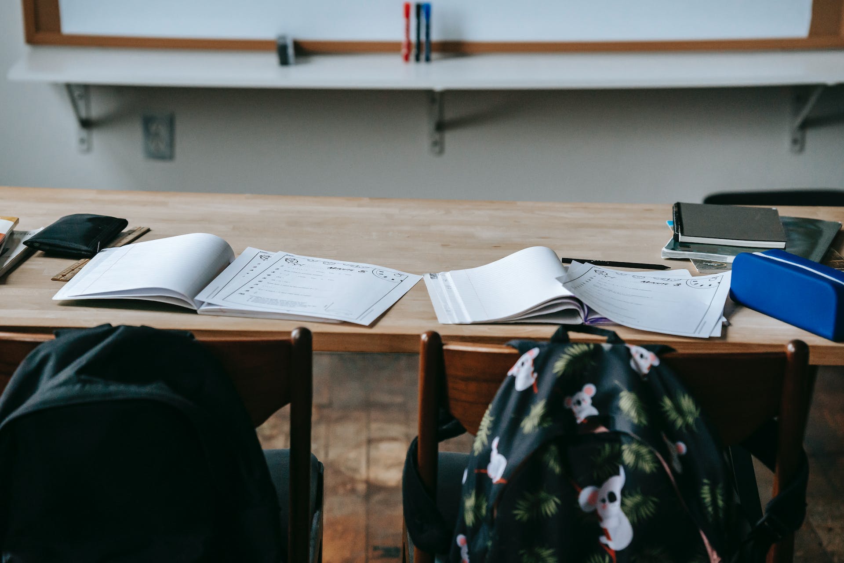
What depth would a depth sensor at the camera report for the white worksheet at x=305, y=288? The depth is 127 centimeters.
The open notebook at x=241, y=281 — real length? 40 centimeters, roughly.
From the image, estimate how long the black pen really is. Maybe 14 centimeters.
